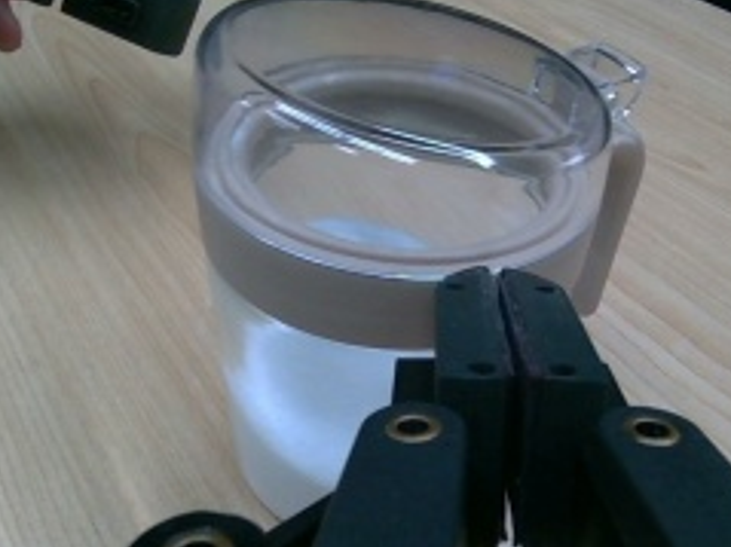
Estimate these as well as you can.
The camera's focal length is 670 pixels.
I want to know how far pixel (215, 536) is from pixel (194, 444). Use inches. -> I'd say 5.2 in.
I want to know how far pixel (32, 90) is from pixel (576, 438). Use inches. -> I'd say 12.9 in.
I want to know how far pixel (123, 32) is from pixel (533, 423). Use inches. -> I'd say 8.6 in.
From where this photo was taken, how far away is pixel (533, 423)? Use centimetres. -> Around 7.6 cm.
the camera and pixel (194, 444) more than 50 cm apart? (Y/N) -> N
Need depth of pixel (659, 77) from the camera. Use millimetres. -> That's 396 mm.
